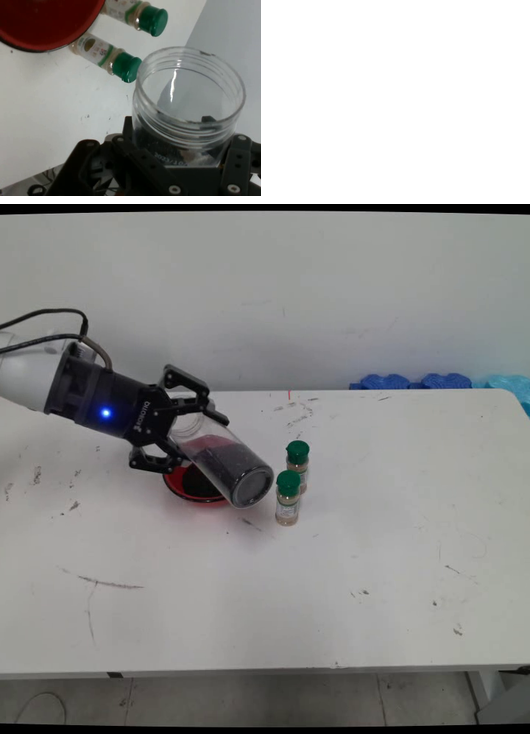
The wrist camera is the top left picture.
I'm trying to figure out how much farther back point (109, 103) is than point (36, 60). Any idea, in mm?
229
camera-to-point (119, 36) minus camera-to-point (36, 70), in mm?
127
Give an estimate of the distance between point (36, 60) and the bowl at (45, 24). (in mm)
76
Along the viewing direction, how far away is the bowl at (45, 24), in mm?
251
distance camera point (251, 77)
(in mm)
889
